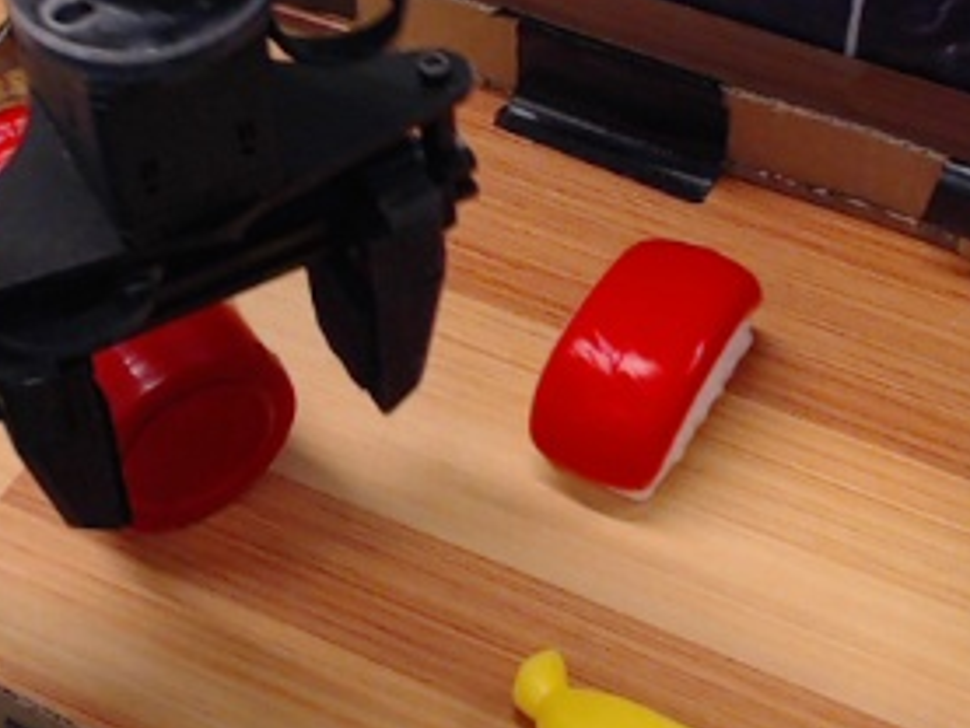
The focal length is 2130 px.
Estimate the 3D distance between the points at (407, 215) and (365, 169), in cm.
1.1
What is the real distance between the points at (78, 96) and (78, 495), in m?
0.078
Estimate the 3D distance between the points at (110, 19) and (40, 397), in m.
0.070
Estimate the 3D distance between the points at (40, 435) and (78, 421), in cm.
0.7
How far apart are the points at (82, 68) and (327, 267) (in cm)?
9.6
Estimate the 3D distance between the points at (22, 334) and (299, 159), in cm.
5.2
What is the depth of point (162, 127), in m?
0.320
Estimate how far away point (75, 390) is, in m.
0.344
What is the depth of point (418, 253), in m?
0.366
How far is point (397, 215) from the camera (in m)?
0.358
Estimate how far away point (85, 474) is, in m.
0.360
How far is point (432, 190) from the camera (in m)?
0.360
